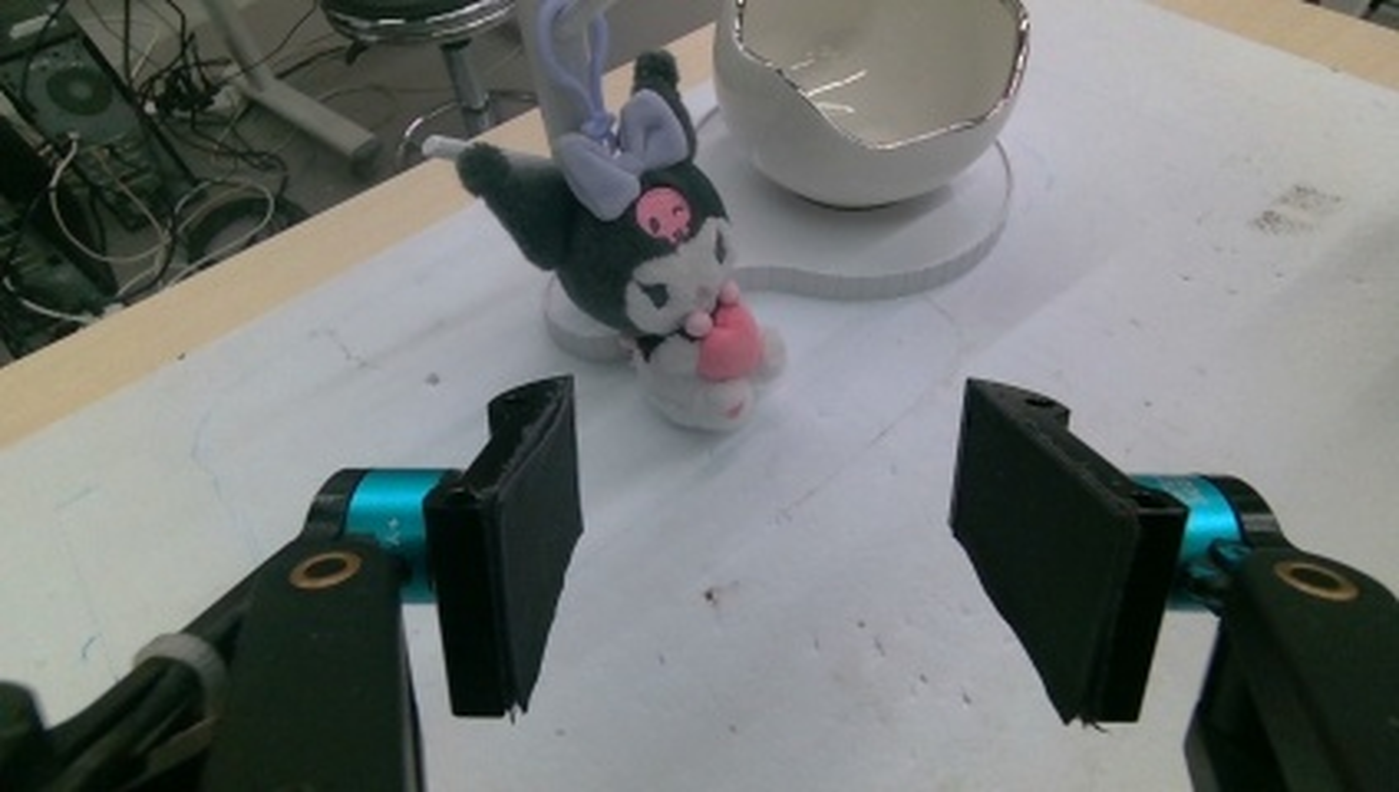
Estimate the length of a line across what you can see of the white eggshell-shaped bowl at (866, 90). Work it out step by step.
Physical span: about 12.2 cm
Edges: (720, 103), (1011, 103)
Span in pixels = 1011 - 720 = 291 px
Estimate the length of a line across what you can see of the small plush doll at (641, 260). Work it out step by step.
Physical span: about 11.6 cm
Edges: (574, 132), (729, 427)
Span in pixels = sqrt((729 - 574)^2 + (427 - 132)^2) = 333 px
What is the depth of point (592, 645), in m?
0.24
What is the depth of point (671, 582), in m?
0.25
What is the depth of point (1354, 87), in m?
0.41
